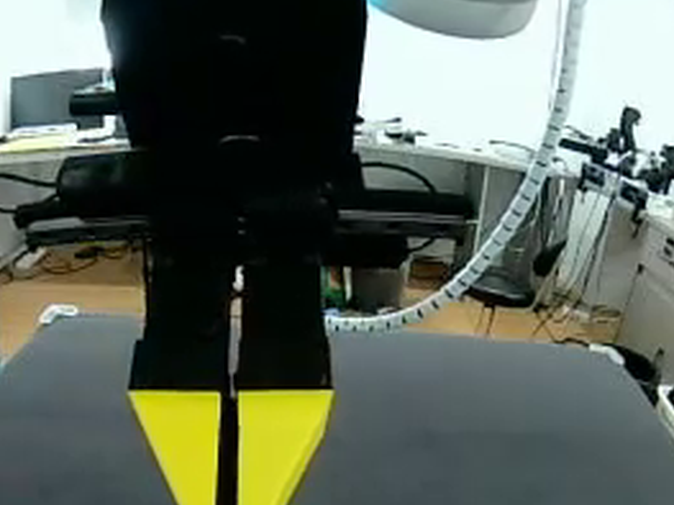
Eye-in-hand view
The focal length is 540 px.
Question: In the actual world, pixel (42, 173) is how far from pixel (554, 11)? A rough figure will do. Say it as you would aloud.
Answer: ten feet

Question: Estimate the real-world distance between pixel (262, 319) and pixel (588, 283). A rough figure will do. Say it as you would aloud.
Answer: nine feet

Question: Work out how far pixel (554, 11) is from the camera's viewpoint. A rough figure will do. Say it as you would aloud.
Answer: nine feet

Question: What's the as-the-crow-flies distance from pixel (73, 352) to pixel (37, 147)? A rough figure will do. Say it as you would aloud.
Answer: seven feet

